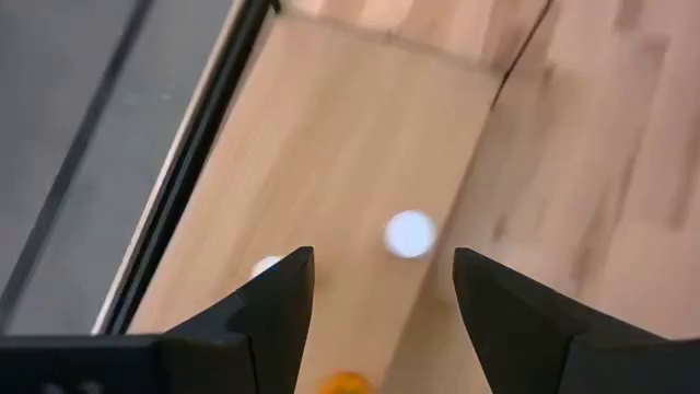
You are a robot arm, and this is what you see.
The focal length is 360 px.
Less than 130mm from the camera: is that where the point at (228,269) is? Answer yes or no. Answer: no
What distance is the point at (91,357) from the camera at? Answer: about 35mm
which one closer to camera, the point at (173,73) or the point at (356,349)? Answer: the point at (356,349)
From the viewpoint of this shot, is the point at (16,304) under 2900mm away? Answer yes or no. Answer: yes
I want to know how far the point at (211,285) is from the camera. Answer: about 277mm
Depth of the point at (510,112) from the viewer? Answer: about 310mm
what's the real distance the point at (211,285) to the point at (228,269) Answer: about 18mm
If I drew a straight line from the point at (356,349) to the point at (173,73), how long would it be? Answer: about 1446mm
